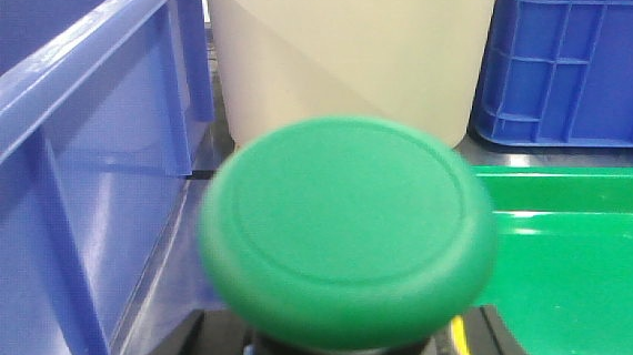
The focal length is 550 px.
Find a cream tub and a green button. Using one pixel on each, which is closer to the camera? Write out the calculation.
Cream tub: pixel (355, 43), depth ≈ 43.4 cm
Green button: pixel (347, 249), depth ≈ 7.0 cm
Depths: 7.0 < 43.4
Closer to the camera: green button
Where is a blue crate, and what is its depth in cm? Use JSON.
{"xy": [101, 188], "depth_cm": 30.3}
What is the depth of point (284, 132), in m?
0.086
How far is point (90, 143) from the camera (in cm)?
28.6
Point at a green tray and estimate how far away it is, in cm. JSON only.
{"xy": [622, 333], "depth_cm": 33.0}
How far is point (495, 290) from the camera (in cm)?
36.0
